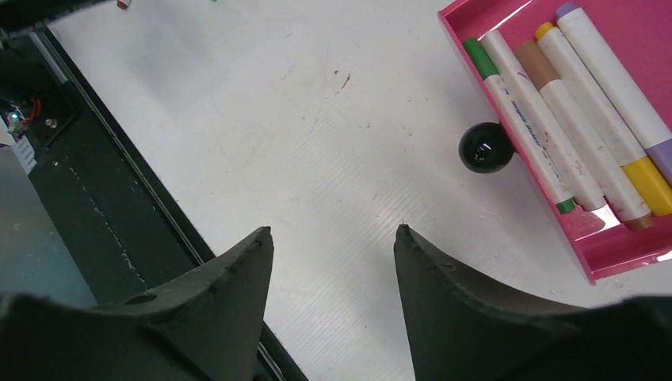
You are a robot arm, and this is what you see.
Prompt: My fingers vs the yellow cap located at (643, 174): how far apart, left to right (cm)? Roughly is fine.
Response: right by 16 centimetres

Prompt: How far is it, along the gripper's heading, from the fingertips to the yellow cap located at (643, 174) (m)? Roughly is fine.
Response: 0.04 metres

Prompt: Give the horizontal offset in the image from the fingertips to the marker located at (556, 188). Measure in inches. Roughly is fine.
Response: right by 5 inches

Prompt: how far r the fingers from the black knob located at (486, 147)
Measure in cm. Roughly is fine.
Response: 11 centimetres

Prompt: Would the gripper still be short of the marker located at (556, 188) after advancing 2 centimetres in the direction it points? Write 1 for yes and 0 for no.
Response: 1

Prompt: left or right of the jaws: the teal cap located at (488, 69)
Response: right

